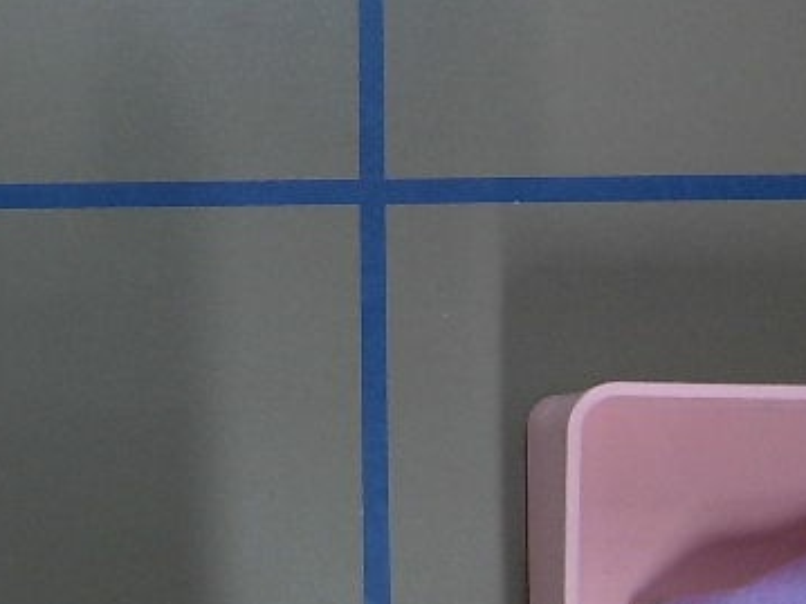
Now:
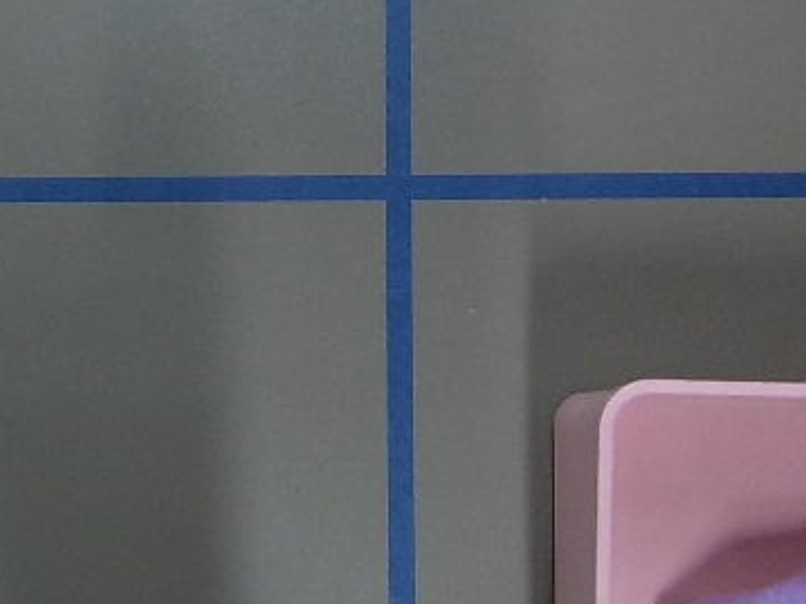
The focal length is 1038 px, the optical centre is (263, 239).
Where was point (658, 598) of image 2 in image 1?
[631, 599]
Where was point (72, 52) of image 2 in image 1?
[46, 58]
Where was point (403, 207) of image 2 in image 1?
[376, 211]
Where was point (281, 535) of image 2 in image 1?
[257, 539]
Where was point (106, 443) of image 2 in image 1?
[81, 449]
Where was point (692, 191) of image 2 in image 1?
[663, 194]
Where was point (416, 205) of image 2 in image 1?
[390, 209]
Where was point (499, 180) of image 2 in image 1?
[472, 184]
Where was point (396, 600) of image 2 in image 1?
[371, 603]
